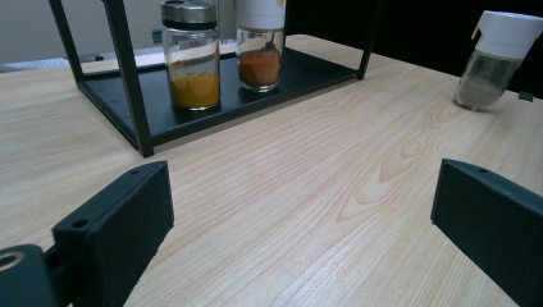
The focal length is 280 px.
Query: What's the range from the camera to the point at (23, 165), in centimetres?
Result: Its depth is about 26.5 cm.
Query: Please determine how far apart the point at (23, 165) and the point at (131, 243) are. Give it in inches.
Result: I'd say 11.1 in.
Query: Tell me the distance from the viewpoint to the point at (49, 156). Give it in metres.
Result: Approximately 0.279 m.
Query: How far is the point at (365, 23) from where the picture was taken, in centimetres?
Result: About 96.2 cm from the camera.
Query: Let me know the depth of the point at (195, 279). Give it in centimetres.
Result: Depth: 18.7 cm.
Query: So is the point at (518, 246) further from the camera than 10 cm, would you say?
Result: no
